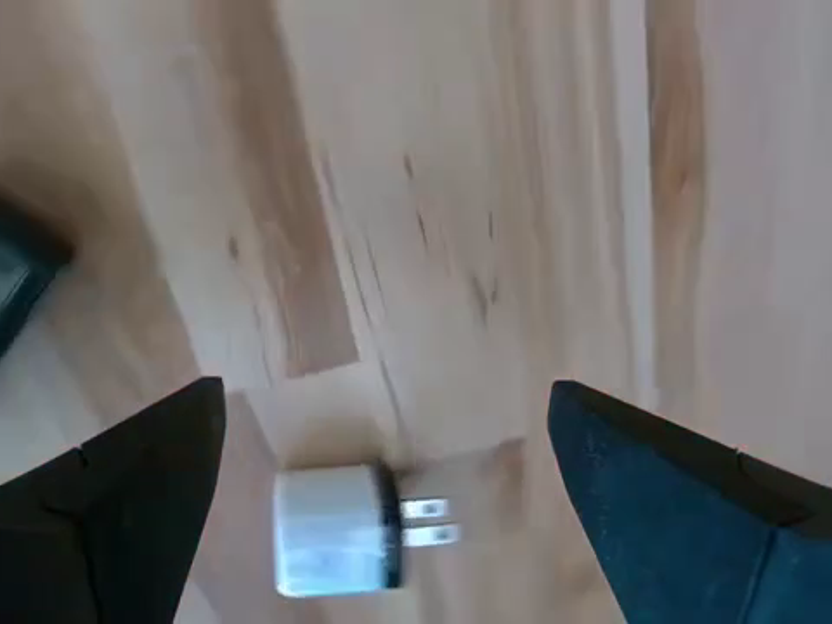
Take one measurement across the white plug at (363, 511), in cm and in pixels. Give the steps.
Real size ≈ 3.3 cm
Opposite edges: (360, 467), (370, 591)
Apparent size = √((370 − 360)² + (591 − 467)²) = 124 px
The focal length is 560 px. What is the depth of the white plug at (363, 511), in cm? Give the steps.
Distance = focal length × real size ÷ apparent size = 560 × 3.3 ÷ 124 = 14.9 cm
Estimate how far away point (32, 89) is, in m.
0.130
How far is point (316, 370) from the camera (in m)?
0.161
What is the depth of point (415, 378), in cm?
16.5
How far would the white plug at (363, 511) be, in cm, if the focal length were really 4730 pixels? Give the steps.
Distance = focal length × real size ÷ apparent size = 4730 × 3.3 ÷ 124 = 125.9 cm
